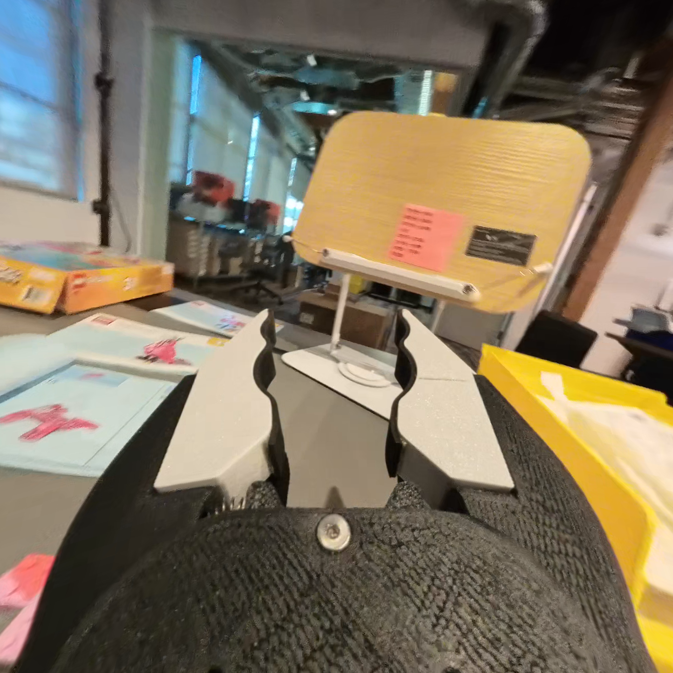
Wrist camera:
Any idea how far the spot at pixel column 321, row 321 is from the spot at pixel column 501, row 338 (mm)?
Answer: 2494mm
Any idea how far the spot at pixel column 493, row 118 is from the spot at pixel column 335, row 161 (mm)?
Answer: 3413mm
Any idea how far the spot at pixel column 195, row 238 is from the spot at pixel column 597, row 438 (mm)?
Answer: 4077mm
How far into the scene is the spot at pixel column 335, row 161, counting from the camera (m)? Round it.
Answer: 0.42m
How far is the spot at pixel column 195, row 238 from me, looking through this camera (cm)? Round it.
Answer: 354cm
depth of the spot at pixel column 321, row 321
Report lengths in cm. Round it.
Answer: 323cm
